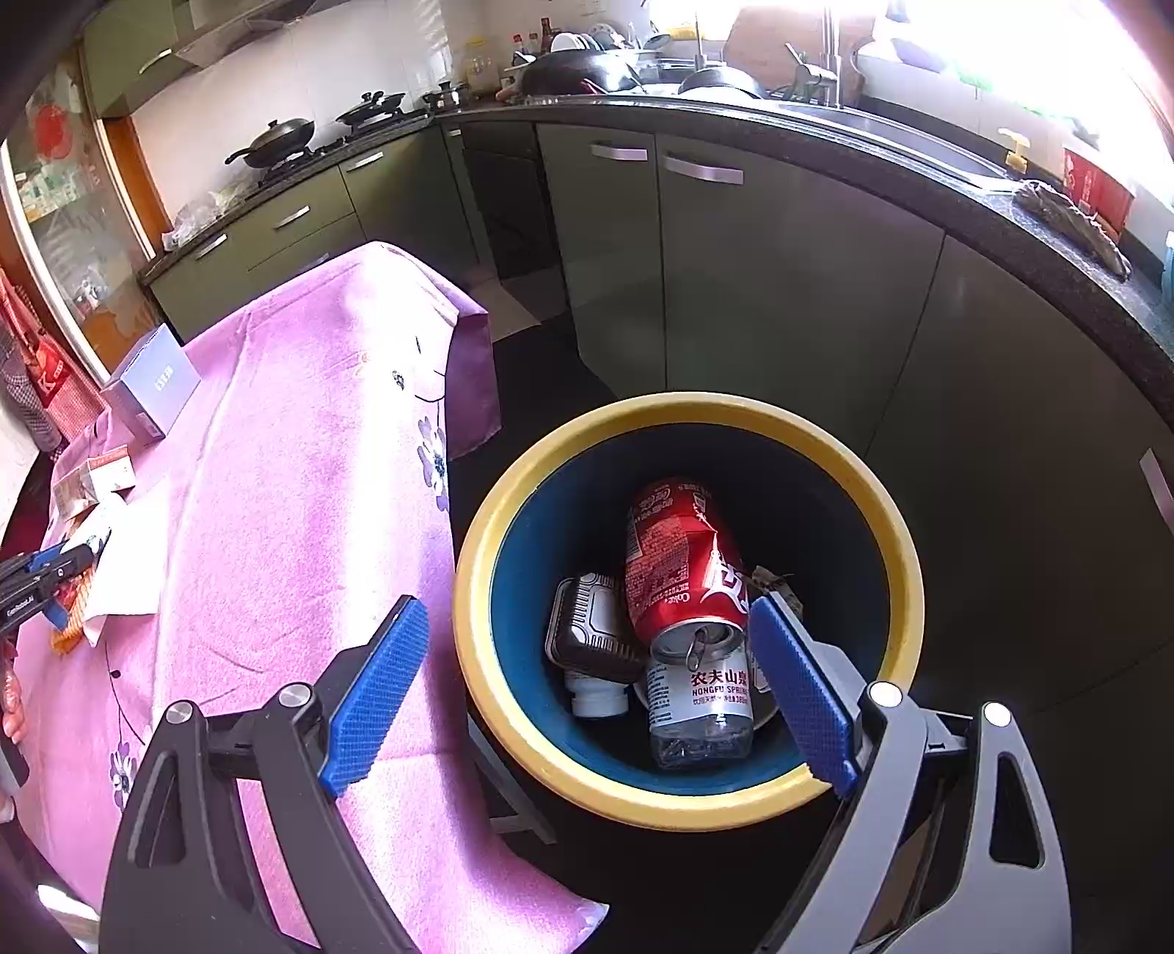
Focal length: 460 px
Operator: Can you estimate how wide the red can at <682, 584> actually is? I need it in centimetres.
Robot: 6.8
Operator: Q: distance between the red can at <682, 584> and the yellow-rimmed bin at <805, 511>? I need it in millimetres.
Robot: 94
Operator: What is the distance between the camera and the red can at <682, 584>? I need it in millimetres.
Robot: 239
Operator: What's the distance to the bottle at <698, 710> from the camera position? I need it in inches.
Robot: 9.3
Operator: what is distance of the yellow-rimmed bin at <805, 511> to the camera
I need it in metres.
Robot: 0.259
